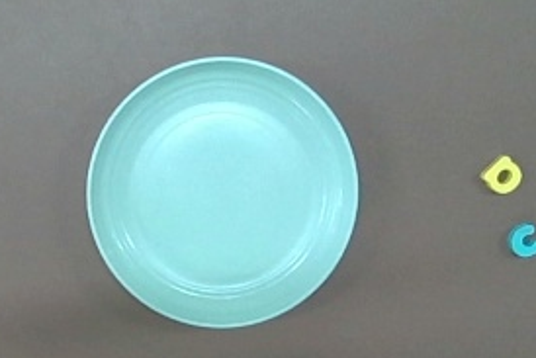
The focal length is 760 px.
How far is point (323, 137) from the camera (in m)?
0.551
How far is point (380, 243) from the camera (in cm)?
58.5
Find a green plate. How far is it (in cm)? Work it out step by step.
Location: (223, 194)
Endpoints: (87, 192), (358, 192)
Size in the image = 358 − 87 = 271 px
Real size ≈ 19.8 cm
Distance = focal length × real size ÷ size in the image = 760 × 19.8 ÷ 271 = 55.5 cm
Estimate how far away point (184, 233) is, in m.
0.577
